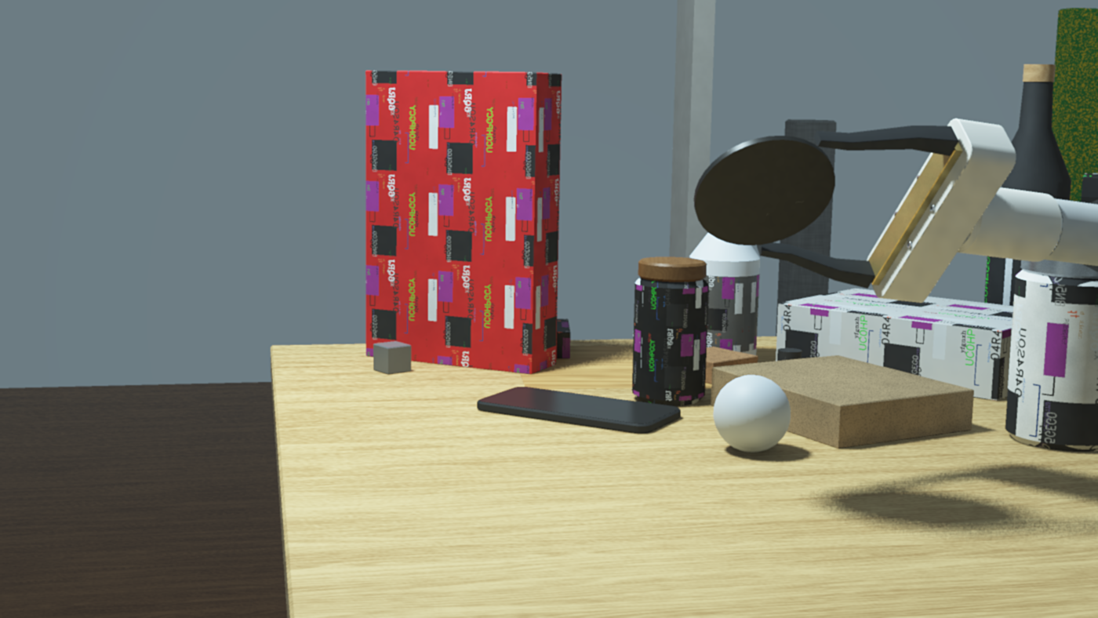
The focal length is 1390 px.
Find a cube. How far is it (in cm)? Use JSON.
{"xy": [392, 358], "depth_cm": 130.2}
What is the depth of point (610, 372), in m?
1.33
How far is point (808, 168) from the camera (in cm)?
89.6
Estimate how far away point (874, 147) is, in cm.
88.5
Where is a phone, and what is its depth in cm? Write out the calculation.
Location: (580, 409)
Edge pixels: (485, 397), (670, 422)
Size in pixels = sqrt((670 - 485)^2 + (422 - 397)^2) = 187 px
Physical size: about 16.2 cm
Depth = focal length * physical size / size in pixels = 1390 * 16.2 / 187 = 120.4 cm
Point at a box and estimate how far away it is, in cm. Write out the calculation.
Location: (463, 216)
Edge pixels: (460, 365), (463, 71)
Size in pixels = sqrt((463 - 460)^2 + (365 - 71)^2) = 294 px
Physical size: about 28.0 cm
Depth = focal length * physical size / size in pixels = 1390 * 28.0 / 294 = 132.4 cm
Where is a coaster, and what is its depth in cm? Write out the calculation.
Location: (764, 190)
Edge pixels: (696, 213), (832, 168)
Size in pixels = sqrt((832 - 696)^2 + (213 - 168)^2) = 143 px
Physical size: about 9.2 cm
Depth = focal length * physical size / size in pixels = 1390 * 9.2 / 143 = 89.4 cm
